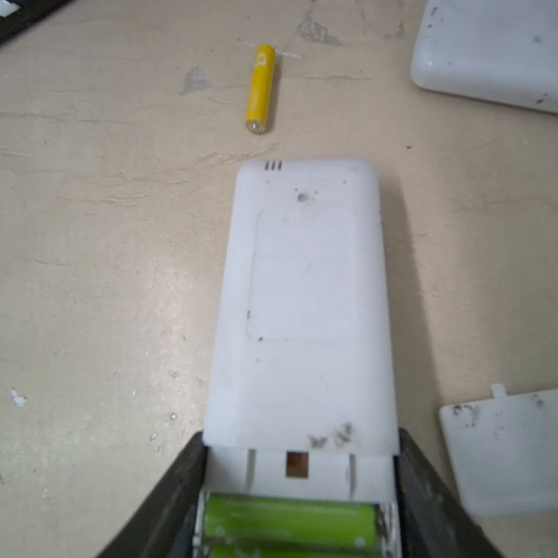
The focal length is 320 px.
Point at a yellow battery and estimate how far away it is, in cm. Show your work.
Pixel: (263, 70)
Opposite edges: (254, 133), (267, 45)
Size in the image = sqrt((267 - 254)**2 + (133 - 45)**2) = 89 px
Physical size ~ 4.5 cm
Distance from the camera = focal length * physical size / size in the image = 320 * 4.5 / 89 = 16.2 cm
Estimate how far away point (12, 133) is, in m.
0.18
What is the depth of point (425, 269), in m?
0.13
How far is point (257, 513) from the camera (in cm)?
7.6
